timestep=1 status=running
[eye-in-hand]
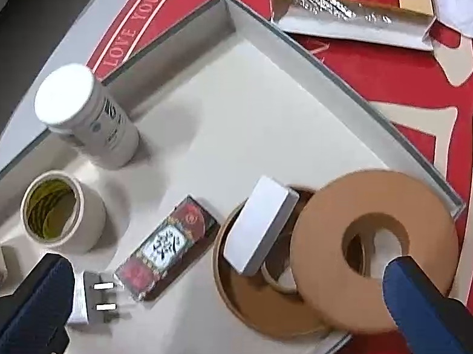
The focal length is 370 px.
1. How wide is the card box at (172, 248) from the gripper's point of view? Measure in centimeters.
2.9
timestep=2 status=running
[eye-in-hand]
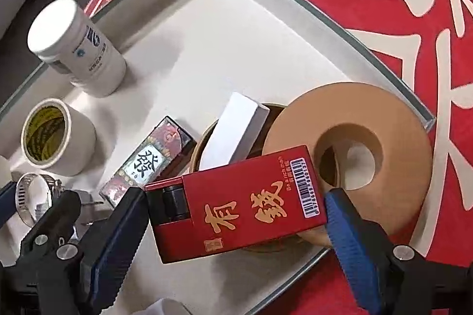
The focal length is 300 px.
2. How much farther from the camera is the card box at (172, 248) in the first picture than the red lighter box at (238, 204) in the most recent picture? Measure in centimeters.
9.2
